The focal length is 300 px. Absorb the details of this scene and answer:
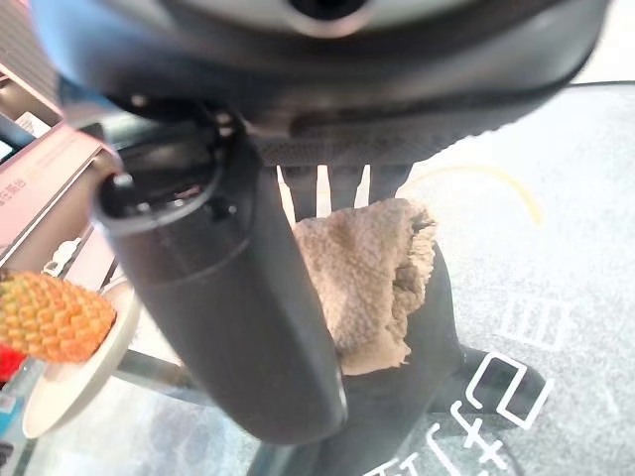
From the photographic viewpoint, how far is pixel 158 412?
30.1cm

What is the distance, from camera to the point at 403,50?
0.041 metres

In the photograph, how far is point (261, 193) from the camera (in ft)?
0.200

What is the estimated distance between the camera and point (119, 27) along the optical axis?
1.49 inches

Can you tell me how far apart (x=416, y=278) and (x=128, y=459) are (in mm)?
329

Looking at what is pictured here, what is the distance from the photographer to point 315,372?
0.076 metres

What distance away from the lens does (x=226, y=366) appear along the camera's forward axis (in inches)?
2.71

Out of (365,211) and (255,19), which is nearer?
(255,19)

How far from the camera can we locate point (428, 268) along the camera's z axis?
0.491 ft

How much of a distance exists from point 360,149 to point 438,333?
0.387 ft

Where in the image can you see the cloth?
[368, 278]

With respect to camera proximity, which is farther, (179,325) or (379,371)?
(379,371)

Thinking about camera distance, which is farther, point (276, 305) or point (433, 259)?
point (433, 259)

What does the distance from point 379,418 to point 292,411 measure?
80mm

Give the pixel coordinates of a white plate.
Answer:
(69,388)

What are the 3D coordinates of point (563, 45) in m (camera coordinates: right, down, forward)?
(0.034, -0.028, 0.041)

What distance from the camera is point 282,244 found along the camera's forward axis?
0.065m

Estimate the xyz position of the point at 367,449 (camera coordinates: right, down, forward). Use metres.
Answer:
(0.024, 0.094, 0.140)

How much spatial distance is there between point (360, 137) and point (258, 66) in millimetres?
22
